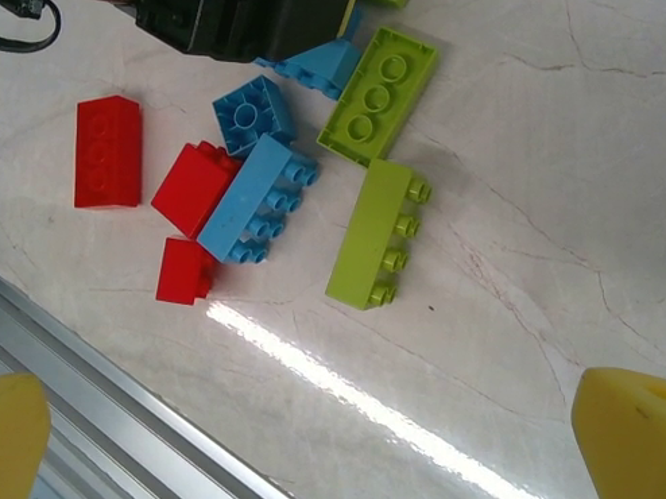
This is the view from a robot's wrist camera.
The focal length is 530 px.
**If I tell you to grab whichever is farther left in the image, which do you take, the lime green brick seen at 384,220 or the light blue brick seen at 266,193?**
the light blue brick

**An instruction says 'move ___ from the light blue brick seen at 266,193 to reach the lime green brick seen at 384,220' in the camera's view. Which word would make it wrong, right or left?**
left

